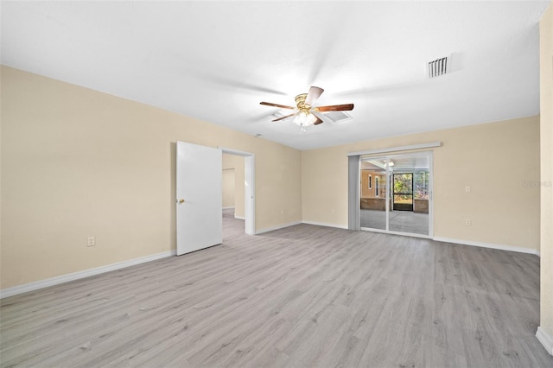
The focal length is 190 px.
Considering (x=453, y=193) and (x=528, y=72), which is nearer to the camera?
(x=528, y=72)

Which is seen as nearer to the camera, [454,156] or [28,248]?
[28,248]

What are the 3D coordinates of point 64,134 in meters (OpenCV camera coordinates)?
(-2.72, -0.64, 2.47)

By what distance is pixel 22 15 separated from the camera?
1.52 m

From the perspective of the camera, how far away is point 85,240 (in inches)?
103

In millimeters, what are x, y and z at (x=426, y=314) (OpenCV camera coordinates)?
(1450, 1258, 1868)

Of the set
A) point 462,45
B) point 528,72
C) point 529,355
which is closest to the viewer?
point 529,355

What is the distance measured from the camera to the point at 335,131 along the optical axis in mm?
4555

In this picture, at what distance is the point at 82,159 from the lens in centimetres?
260

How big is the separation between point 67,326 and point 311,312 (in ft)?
7.19

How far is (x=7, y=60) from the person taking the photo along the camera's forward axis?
207 cm

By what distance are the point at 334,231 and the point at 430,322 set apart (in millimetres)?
3682

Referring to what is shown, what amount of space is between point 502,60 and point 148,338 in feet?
14.0

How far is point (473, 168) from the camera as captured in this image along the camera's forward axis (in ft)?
13.3

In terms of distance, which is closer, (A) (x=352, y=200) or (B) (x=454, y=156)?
(B) (x=454, y=156)

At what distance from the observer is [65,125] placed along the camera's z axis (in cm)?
249

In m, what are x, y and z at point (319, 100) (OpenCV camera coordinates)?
(0.66, -1.28, 2.97)

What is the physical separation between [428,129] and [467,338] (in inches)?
163

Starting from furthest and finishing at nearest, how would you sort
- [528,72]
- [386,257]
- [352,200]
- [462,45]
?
[352,200] > [386,257] > [528,72] > [462,45]

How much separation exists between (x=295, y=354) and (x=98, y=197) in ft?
10.3

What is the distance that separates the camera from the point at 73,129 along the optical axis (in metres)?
2.54

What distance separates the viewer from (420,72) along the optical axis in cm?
221

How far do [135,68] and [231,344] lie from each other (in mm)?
2949
